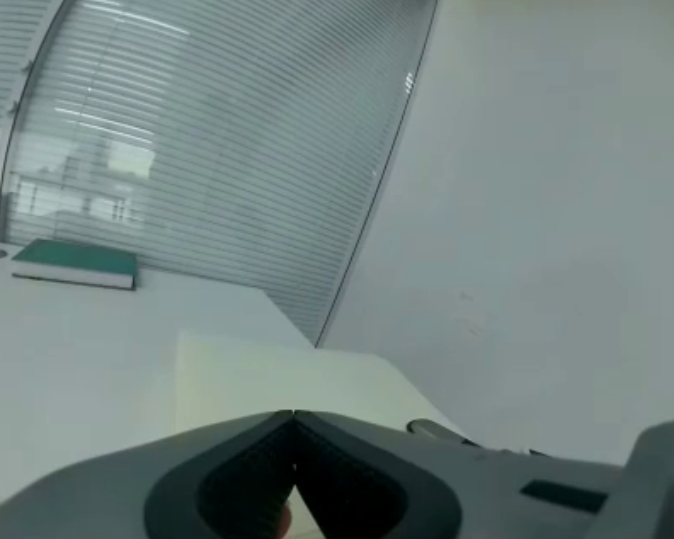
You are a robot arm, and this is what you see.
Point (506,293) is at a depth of 77.5 centimetres.
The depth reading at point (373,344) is 105.2 centimetres.
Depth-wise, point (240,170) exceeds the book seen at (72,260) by 28.6 centimetres.
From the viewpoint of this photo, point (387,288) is 104.8 centimetres away.
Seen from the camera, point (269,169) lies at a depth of 69.3 centimetres.
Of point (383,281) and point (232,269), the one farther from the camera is point (383,281).
